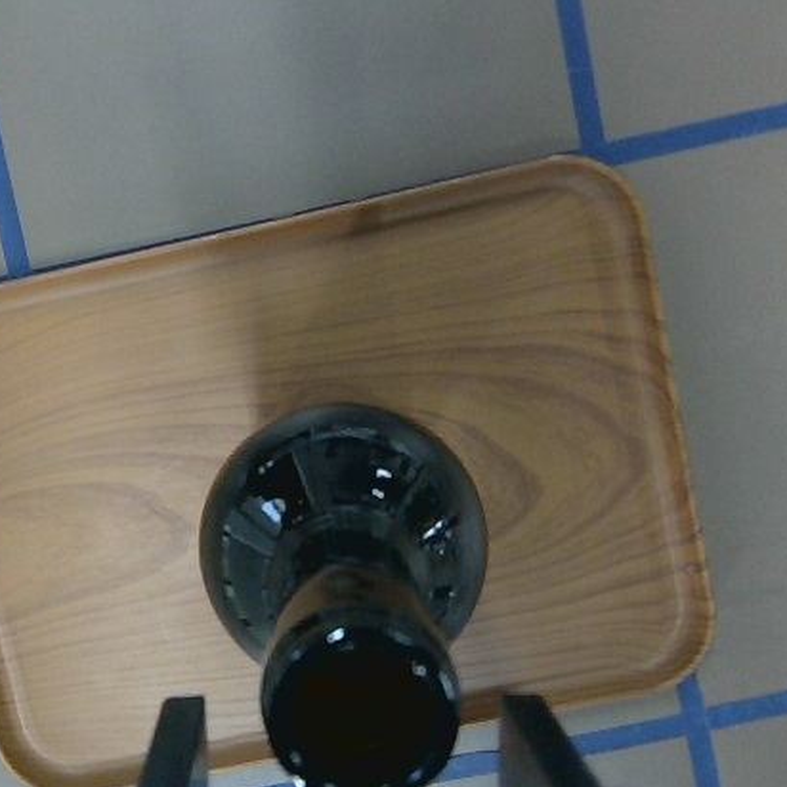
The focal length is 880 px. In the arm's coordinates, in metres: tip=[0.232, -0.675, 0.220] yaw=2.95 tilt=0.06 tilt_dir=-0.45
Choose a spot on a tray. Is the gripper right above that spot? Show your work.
Tray: pixel (482, 308)
Where the gripper would land: (343, 516)
Error right in the picture ≈ 0.056 m
Error up in the picture ≈ 0.087 m
Picture right, in the arm's axes = (cos(yaw), sin(yaw)) = (cos(2.95), sin(2.95)) = (-0.982, 0.190)
Picture up, in the arm's axes = (-sin(yaw), cos(yaw)) = (-0.190, -0.982)
Move = error right · picture right + error up · picture up = 0.056 · (-0.982, 0.190) + 0.087 · (-0.190, -0.982) = (-0.072, -0.075) m
New position = tip + move = (0.232, -0.675) + (-0.072, -0.075) = (0.160, -0.750) m
Distance to move = √((-0.072)² + (-0.075)²) = 0.104 m
Lined up (within 0.02 m)? 0.104 ≥ 0.02, so no
